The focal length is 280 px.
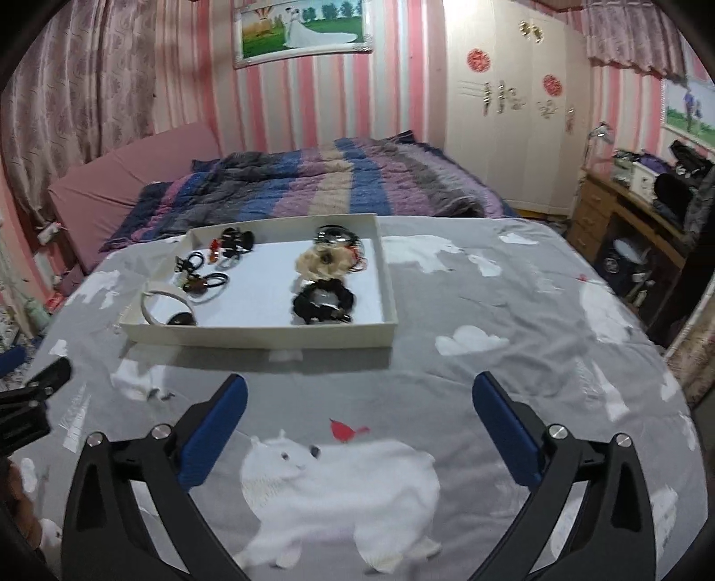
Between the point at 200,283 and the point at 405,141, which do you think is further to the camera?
the point at 405,141

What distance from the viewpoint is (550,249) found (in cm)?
40.6

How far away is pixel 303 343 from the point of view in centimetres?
25.7

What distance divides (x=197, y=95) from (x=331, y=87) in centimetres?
143.5

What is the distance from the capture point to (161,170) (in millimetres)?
1562

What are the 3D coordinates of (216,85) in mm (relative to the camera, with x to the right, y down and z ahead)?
(-1455, -2143, 1939)

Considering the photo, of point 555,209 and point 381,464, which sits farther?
point 555,209

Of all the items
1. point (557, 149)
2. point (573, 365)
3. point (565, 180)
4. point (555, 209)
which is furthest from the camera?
point (555, 209)

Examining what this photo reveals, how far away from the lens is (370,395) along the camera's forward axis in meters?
0.23

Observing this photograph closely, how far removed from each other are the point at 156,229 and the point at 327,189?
91.7cm

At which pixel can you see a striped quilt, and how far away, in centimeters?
(313, 188), 126.7 centimeters

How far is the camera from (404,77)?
6.626 feet

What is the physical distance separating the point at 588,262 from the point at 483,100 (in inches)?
61.15

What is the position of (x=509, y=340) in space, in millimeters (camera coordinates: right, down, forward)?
(164, 50, 264)

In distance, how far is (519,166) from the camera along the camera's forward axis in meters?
2.00

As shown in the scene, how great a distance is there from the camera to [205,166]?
1.78 m

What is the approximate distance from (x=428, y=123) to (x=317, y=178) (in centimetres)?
168.8

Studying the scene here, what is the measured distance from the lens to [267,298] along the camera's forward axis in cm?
32.8
